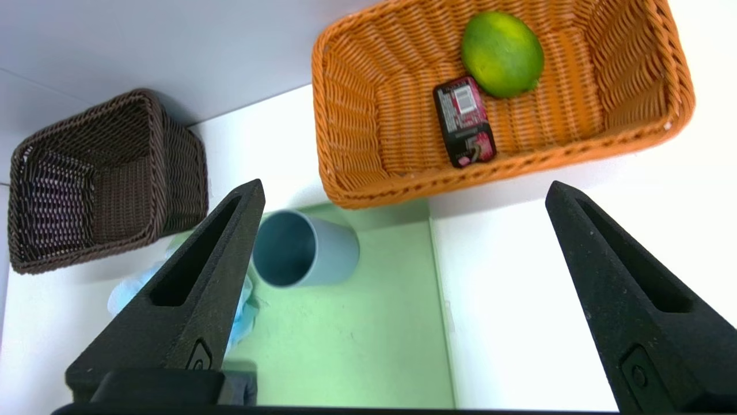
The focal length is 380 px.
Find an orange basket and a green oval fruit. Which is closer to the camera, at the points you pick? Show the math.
Orange basket: at (392, 109), depth ≈ 42.6 cm
Green oval fruit: at (502, 53), depth ≈ 32.7 cm
Comparison: 32.7 < 42.6
Closer: green oval fruit
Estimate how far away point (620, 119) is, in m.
0.320
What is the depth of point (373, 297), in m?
0.409
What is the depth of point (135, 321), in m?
0.067
